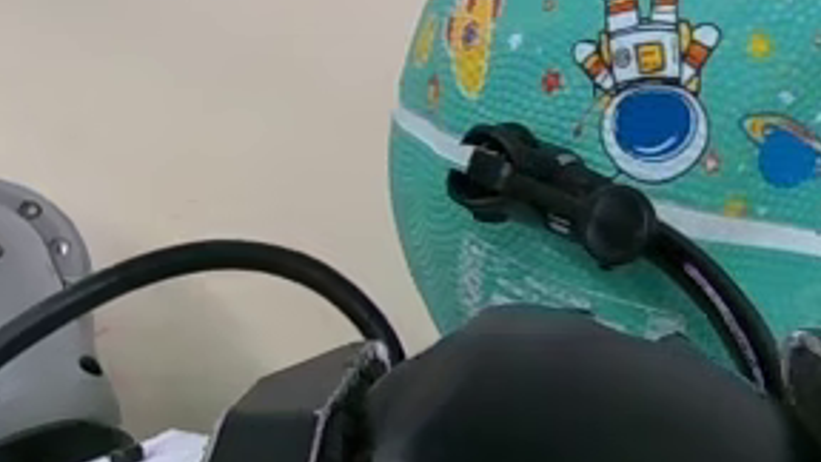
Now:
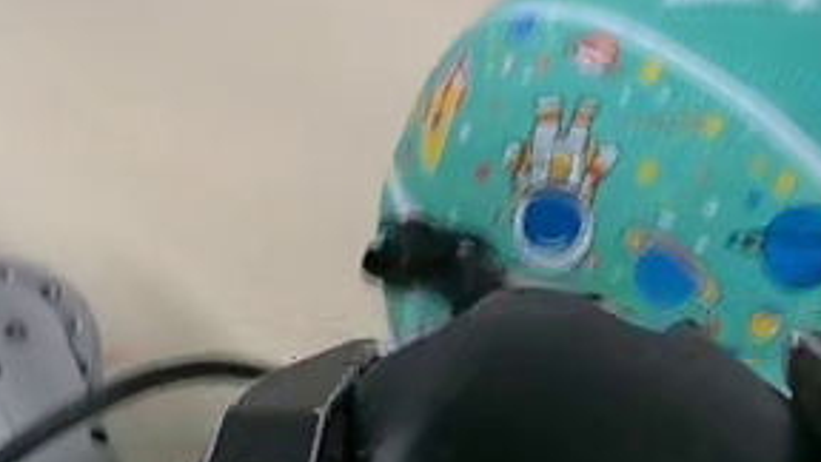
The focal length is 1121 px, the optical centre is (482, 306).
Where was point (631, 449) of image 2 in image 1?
on the gripper
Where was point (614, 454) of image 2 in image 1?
on the gripper
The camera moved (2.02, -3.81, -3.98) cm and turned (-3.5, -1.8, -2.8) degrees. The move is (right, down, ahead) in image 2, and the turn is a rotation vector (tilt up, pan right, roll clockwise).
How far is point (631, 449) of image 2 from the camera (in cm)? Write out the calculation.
In image 1: it moves with the camera, so can't triangulate
Estimated depth: about 7.6 cm
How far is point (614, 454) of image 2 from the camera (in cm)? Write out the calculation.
In image 1: it moves with the camera, so can't triangulate
Estimated depth: about 7.5 cm
